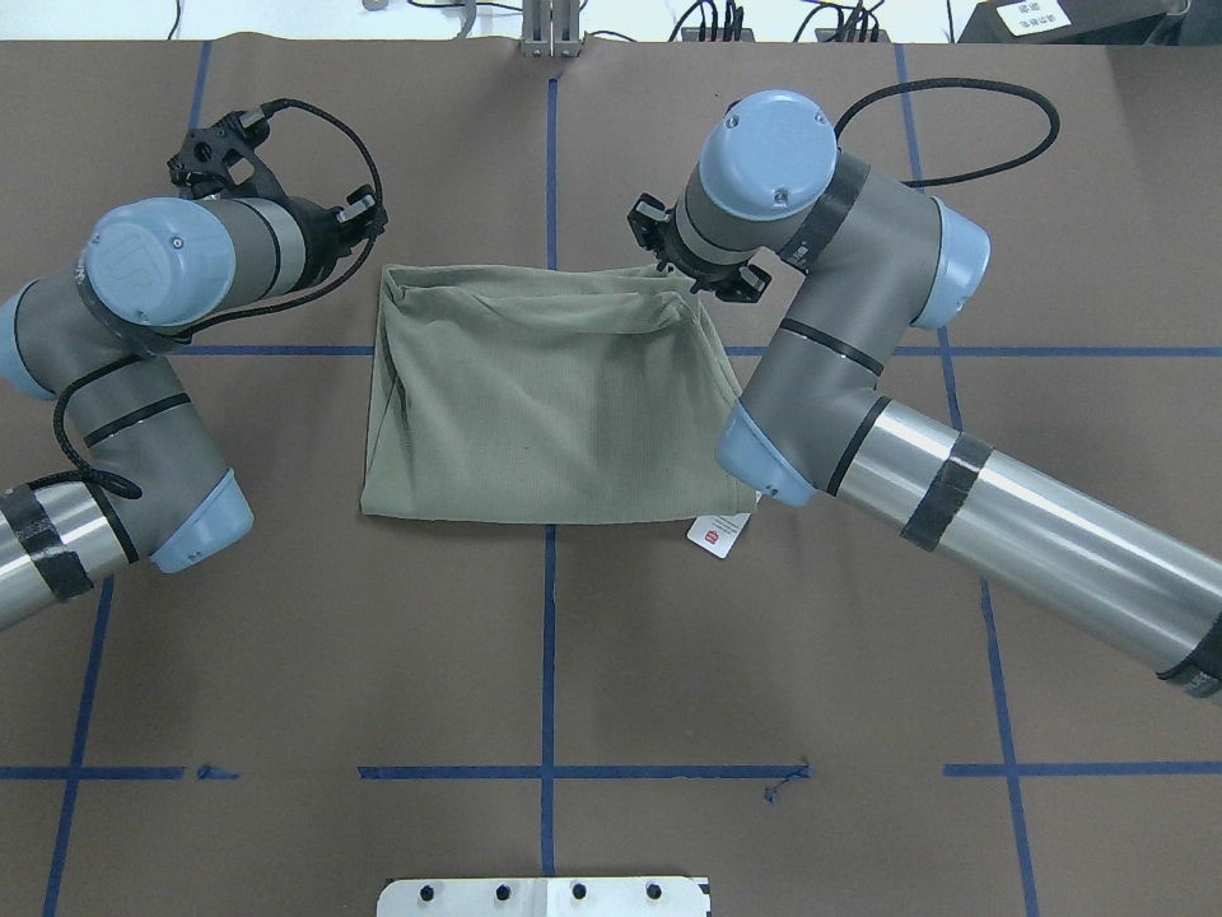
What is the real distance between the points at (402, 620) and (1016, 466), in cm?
51.6
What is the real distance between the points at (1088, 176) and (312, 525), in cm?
90.5
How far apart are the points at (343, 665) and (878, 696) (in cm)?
47.4
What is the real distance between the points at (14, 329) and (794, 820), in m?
0.696
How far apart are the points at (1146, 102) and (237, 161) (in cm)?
99.3
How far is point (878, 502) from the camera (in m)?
0.570
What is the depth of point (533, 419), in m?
0.842
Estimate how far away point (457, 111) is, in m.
1.006
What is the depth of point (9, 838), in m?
0.733
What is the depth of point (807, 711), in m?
0.780
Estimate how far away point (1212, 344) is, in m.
0.902
